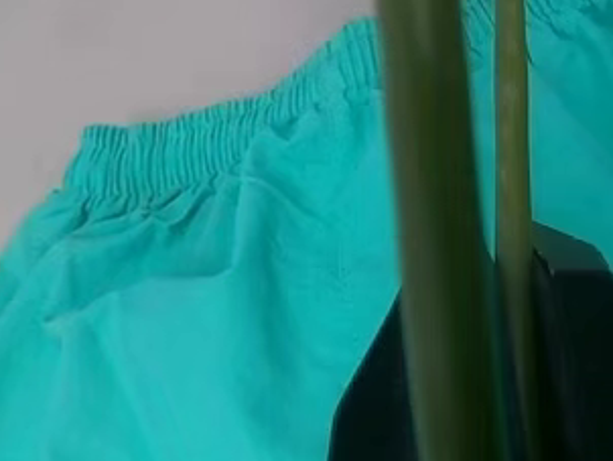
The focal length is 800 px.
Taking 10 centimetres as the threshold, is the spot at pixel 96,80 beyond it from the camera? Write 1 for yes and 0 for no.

1

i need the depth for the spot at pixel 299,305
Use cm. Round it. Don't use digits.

twenty-three centimetres

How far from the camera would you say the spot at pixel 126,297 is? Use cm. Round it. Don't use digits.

twenty-four centimetres

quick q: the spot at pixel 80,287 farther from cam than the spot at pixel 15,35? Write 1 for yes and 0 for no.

0

